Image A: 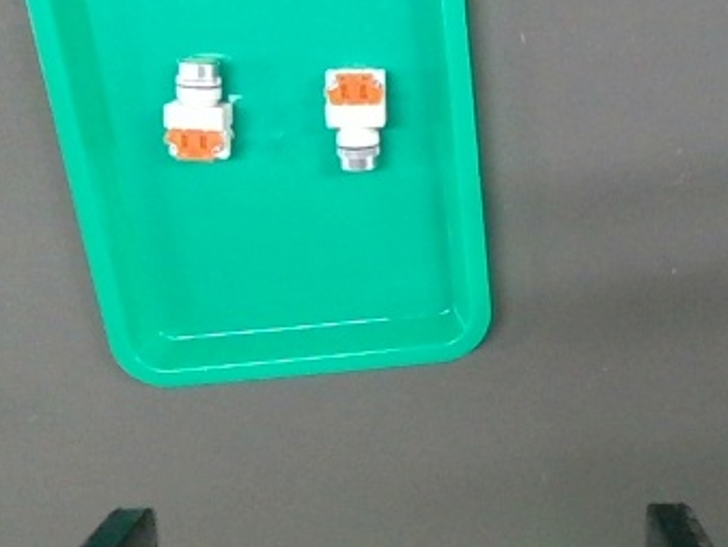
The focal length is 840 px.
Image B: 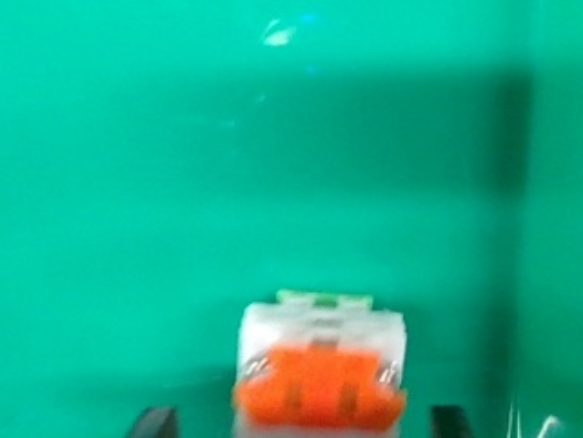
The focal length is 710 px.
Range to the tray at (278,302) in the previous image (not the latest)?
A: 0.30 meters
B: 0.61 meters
B: 0.61 meters
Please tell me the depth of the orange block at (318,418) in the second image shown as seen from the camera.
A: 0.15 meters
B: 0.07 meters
A: 0.15 meters
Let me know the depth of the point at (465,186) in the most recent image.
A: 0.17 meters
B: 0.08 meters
A: 0.17 meters
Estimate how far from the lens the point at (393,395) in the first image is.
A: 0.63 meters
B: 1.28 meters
A: 0.63 meters
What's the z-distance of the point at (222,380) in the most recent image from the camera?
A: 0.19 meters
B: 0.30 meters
A: 0.19 meters
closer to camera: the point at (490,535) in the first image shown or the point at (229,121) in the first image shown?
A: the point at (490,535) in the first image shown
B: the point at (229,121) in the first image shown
B: the point at (229,121) in the first image shown
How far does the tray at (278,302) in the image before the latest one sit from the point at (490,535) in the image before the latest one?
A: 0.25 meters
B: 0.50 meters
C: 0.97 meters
A: 0.25 meters
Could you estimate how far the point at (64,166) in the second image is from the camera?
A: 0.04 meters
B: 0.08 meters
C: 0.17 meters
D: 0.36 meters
C: 0.17 meters
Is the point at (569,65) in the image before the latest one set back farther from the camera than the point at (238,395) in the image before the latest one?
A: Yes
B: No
B: No
